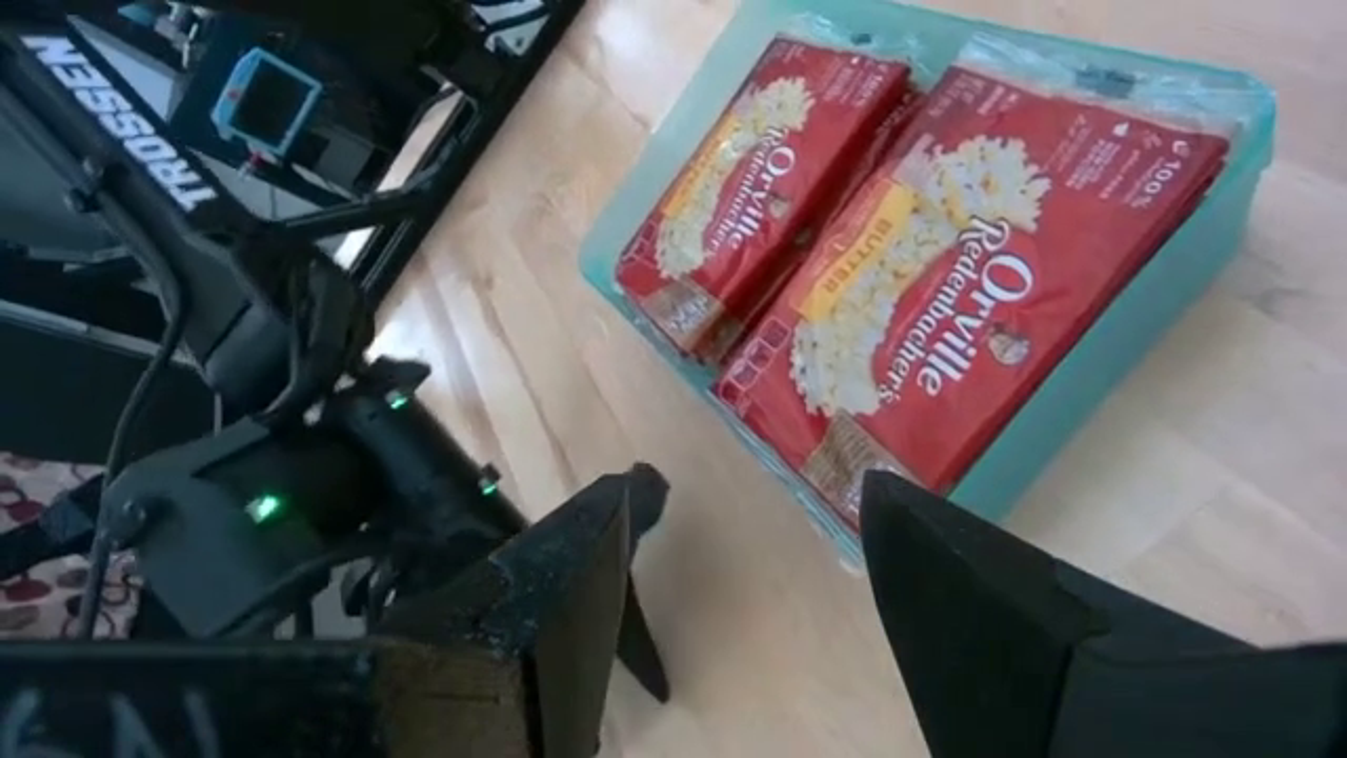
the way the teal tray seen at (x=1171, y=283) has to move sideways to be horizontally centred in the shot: left.
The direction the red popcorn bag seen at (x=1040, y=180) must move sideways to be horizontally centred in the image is left.
